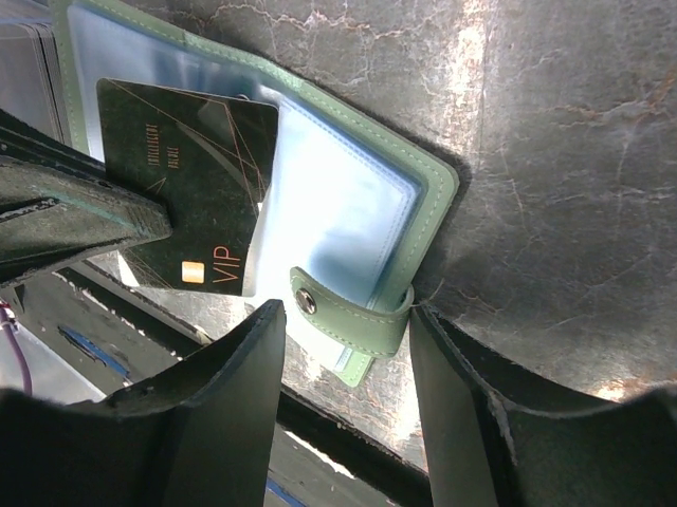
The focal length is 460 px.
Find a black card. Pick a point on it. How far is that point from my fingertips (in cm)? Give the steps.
Where the fingertips would meet: pixel (347, 307), depth ≈ 14.9 cm
Black card: pixel (189, 139), depth ≈ 15.0 cm
Forward = object depth - fingertip depth = 15.0 - 14.9 = 0.1 cm
Right of the fingertips ≈ -5.2 cm
Down from the fingertips ≈ -5.5 cm
Distance = sqrt(forward^2 + right^2 + down^2) = sqrt(0.1^2 + (-5.2)^2 + (-5.5)^2) = 7.6 cm
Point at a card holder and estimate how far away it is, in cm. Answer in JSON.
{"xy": [361, 192], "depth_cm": 13.7}
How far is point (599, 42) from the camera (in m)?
0.09
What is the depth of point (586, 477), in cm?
4.5
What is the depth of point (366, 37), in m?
0.12
